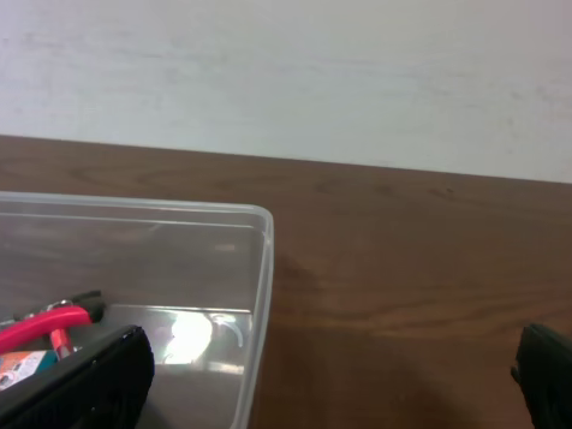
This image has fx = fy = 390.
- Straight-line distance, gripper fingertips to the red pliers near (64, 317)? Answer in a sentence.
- I estimate 24.8 centimetres.
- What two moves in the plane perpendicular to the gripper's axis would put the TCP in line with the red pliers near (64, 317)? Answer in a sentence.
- It's 18.0 centimetres left and 10.2 centimetres down in the gripper's frame.
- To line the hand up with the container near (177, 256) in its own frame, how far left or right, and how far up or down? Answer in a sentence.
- The sideways and vertical offset from the gripper's axis to the container near (177, 256) is 11.6 centimetres left and 8.2 centimetres down.
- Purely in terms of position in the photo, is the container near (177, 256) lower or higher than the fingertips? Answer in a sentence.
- The container near (177, 256) is higher in the photo.
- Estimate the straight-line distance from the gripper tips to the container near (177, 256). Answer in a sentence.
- Distance is 23.4 centimetres.
